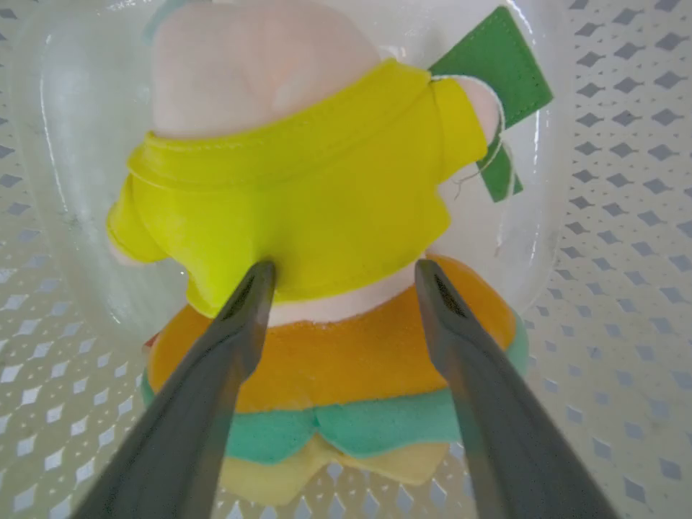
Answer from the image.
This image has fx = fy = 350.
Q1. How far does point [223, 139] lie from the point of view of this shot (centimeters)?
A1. 10.0 cm

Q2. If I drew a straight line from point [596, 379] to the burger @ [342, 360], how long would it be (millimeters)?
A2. 108 mm

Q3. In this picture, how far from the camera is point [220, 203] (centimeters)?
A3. 10.5 cm

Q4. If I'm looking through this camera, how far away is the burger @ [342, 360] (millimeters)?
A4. 110 mm

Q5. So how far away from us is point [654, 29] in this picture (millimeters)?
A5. 110 mm

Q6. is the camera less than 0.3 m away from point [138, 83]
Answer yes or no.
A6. yes

